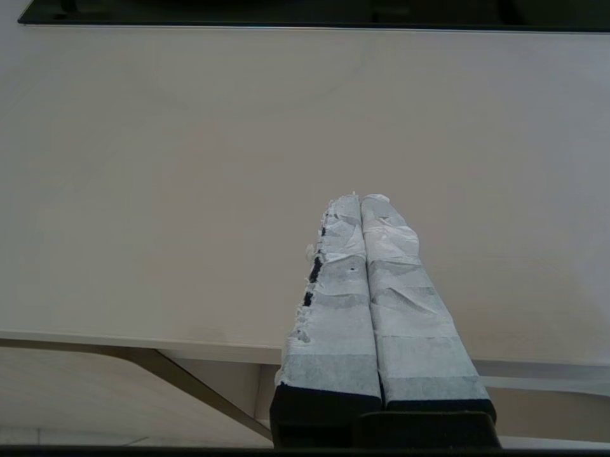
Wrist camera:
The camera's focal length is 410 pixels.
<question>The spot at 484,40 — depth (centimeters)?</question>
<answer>33.9</answer>
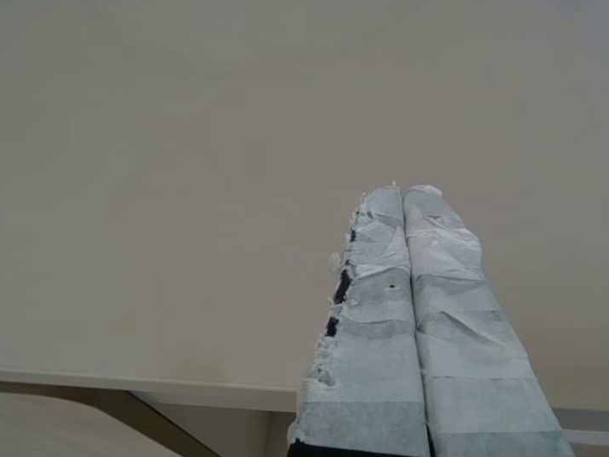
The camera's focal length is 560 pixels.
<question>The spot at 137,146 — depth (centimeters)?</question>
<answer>28.1</answer>
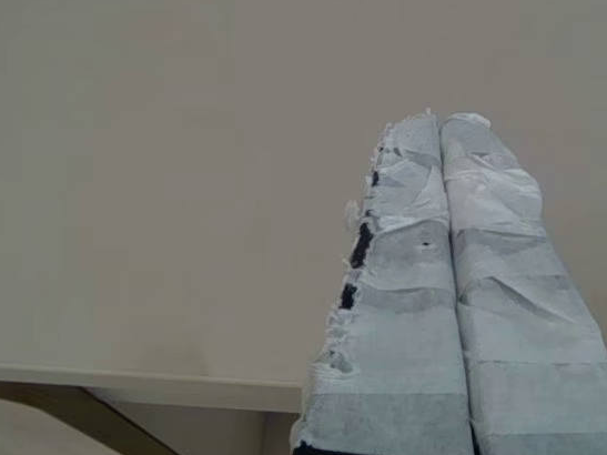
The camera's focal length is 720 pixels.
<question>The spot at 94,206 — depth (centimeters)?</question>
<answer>24.5</answer>
